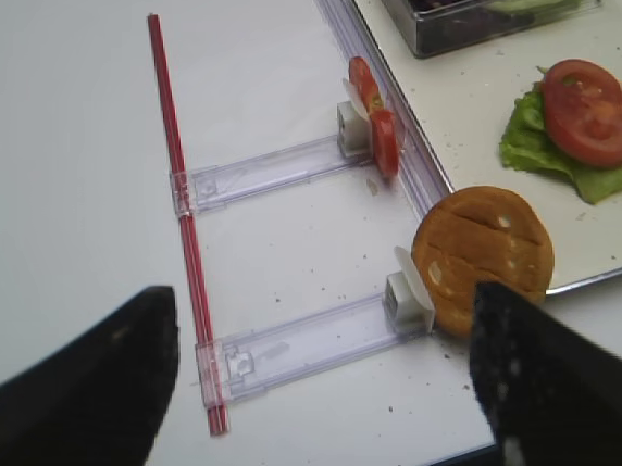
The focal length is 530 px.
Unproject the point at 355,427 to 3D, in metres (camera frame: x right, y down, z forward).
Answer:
(0.025, 0.111, 0.314)

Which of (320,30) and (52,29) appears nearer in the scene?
(320,30)

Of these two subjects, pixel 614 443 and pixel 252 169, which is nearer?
pixel 614 443

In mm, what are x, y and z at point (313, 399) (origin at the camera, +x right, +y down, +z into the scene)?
(2, 98, 324)

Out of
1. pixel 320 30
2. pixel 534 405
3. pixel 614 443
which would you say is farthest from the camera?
pixel 320 30

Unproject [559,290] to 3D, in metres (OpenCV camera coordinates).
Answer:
(0.147, 0.034, 0.317)

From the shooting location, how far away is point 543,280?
0.917ft

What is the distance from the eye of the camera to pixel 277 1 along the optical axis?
1.676ft

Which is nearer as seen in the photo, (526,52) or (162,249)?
(162,249)

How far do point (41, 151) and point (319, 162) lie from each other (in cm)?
23.2

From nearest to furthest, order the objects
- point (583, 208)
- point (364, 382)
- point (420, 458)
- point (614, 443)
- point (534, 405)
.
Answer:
point (614, 443)
point (534, 405)
point (420, 458)
point (364, 382)
point (583, 208)

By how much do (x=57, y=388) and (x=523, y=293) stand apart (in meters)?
0.253

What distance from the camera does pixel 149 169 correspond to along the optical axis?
423 mm

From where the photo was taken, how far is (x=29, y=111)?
47.0 cm

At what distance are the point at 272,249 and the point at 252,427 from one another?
0.116 metres

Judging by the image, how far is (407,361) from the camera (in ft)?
1.077

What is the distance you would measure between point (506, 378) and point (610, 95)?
13.78 inches

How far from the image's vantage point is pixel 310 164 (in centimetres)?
40.9

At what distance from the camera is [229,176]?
0.411 metres

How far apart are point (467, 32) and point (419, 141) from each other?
116 mm

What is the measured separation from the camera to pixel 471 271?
1.000ft

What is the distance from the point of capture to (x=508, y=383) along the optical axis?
101mm

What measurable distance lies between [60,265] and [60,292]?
2.2 centimetres
